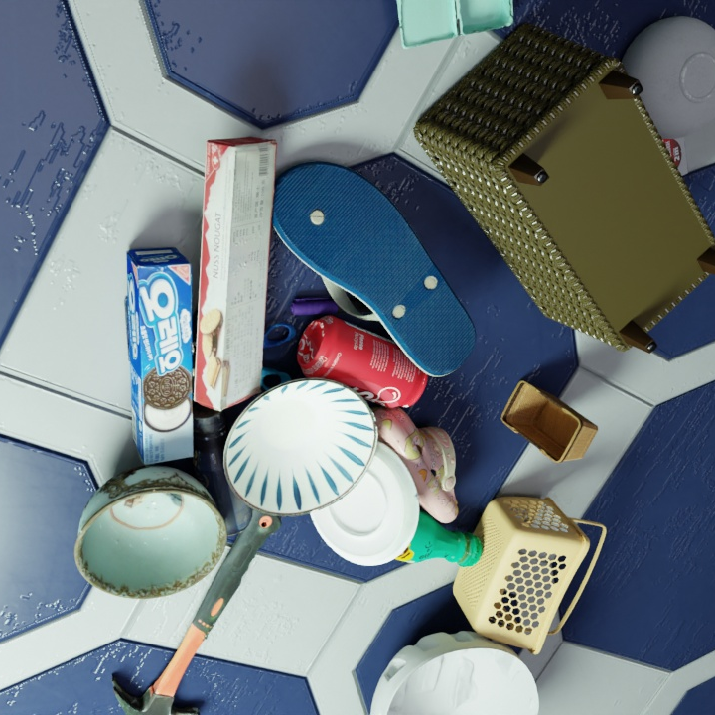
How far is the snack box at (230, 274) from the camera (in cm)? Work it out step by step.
Opposite edges: (243, 139), (225, 409)
Physical size ≈ 27.6 cm
Size in pixels = √((243 − 225)² + (409 − 139)²) = 271 px
Focal length ≈ 910 px
Depth = focal length × physical size / size in pixels = 910 × 27.6 / 271 = 92.7 cm
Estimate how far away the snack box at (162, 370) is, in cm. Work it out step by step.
Opposite edges: (157, 248), (164, 461)
Physical size ≈ 22.4 cm
Size in pixels = √((164 − 157)² + (461 − 248)²) = 213 px
Depth = focal length × physical size / size in pixels = 910 × 22.4 / 213 = 95.7 cm
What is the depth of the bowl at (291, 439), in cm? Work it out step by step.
Opposite edges: (224, 447), (375, 447)
Physical size ≈ 17.1 cm
Size in pixels = 375 − 224 = 151 px
Depth = focal length × physical size / size in pixels = 910 × 17.1 / 151 = 103.1 cm
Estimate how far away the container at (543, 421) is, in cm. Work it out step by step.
Opposite edges: (509, 398), (586, 451)
Physical size ≈ 12.0 cm
Size in pixels = √((586 − 509)² + (451 − 398)²) = 93 px
Depth = focal length × physical size / size in pixels = 910 × 12.0 / 93 = 117.4 cm
